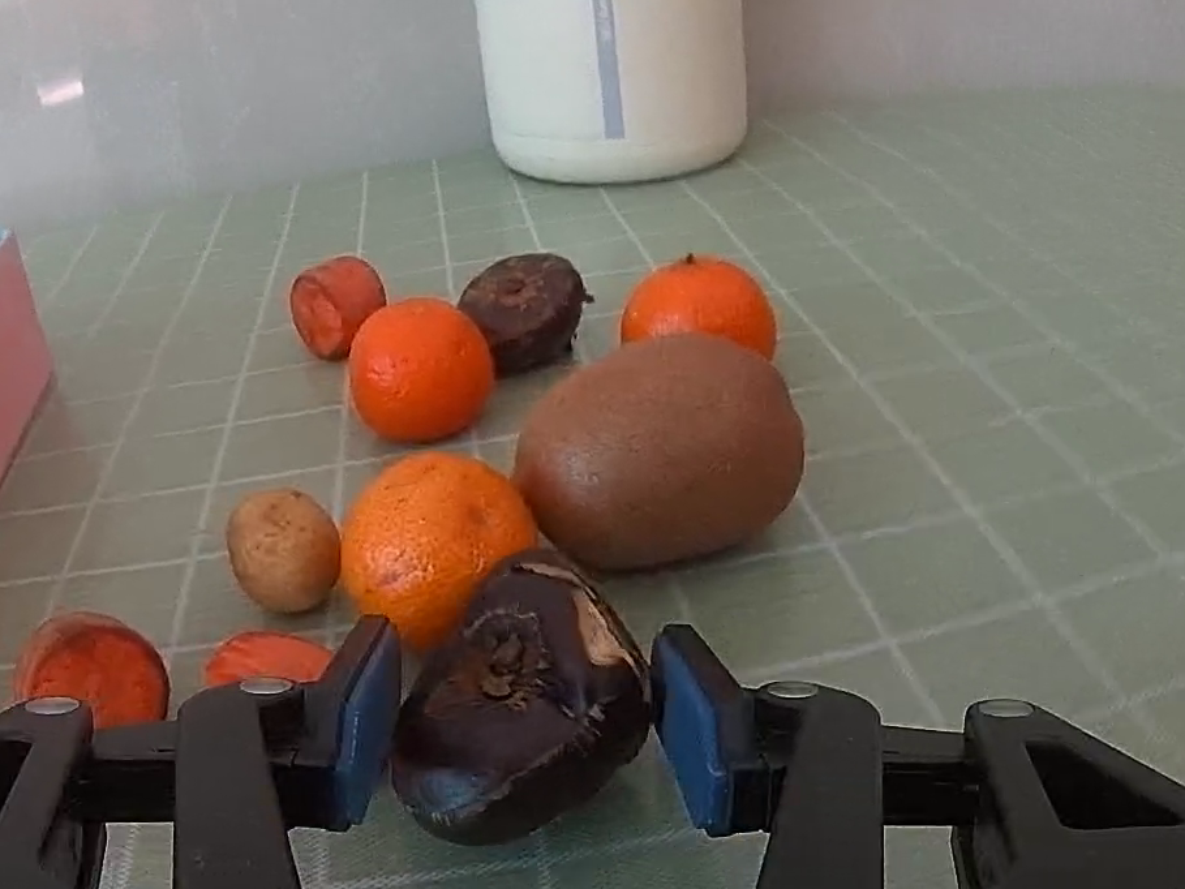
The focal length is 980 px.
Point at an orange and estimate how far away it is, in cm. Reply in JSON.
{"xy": [433, 544], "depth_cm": 17.2}
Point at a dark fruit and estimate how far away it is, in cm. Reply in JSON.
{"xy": [524, 720], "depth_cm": 12.3}
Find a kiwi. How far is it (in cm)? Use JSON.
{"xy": [661, 452], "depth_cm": 18.5}
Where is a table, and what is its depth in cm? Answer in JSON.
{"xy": [1117, 426], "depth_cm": 22.5}
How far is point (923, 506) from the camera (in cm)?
21.0
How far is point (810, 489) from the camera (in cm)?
22.2
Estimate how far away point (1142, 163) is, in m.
0.406
